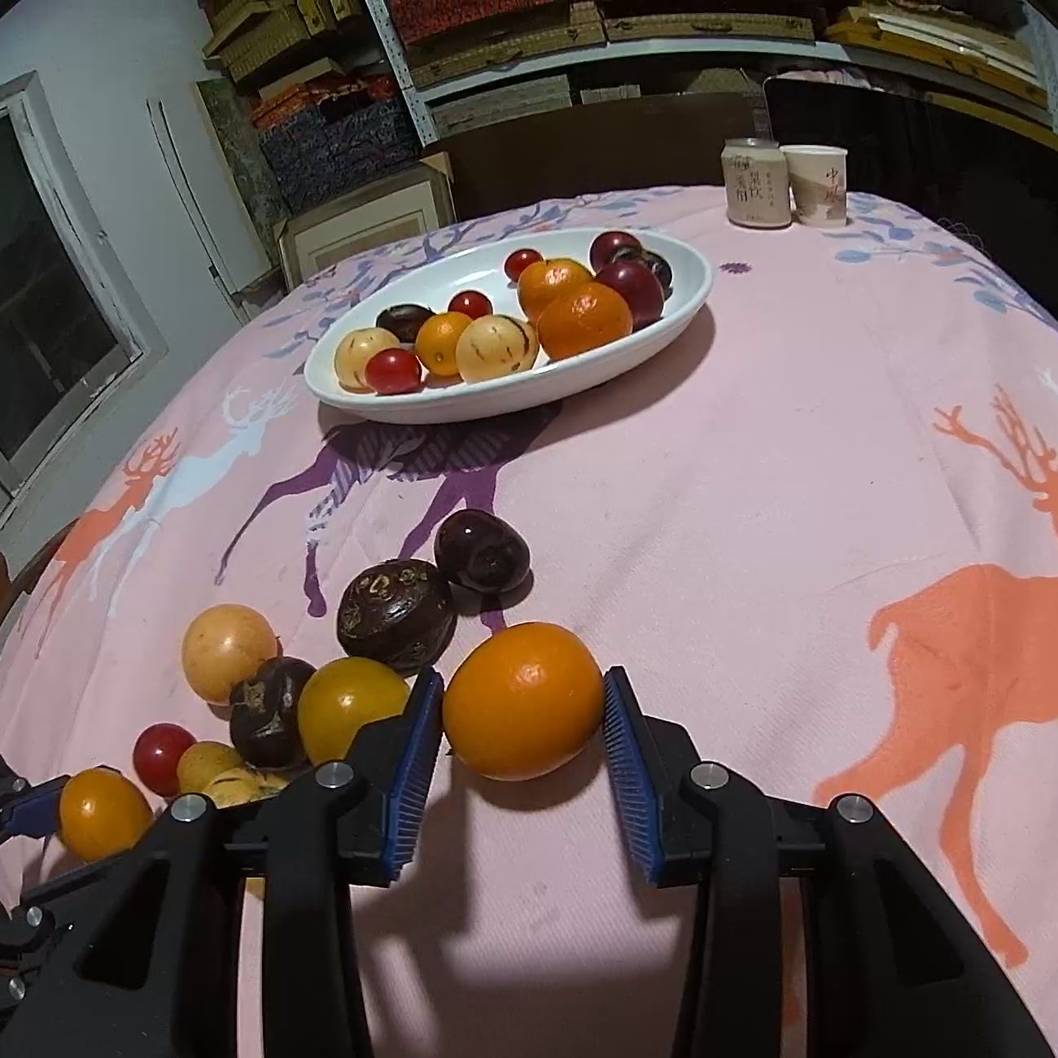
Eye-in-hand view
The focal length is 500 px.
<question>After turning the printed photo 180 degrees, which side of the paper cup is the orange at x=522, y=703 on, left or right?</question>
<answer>Right</answer>
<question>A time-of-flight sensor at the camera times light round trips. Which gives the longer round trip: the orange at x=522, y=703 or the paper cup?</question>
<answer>The paper cup</answer>
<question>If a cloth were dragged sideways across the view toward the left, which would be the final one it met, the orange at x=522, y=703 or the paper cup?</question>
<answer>The orange</answer>
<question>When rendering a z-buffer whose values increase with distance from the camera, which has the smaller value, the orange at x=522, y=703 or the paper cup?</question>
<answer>The orange</answer>
